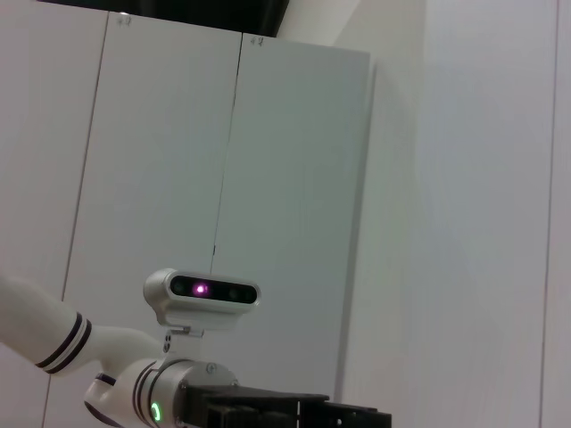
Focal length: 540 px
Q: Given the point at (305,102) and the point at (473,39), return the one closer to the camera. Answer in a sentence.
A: The nearer one is the point at (473,39).
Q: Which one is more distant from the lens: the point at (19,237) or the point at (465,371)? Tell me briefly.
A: Probably the point at (19,237).
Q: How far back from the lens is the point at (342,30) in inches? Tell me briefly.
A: Estimated at 64.7 inches.
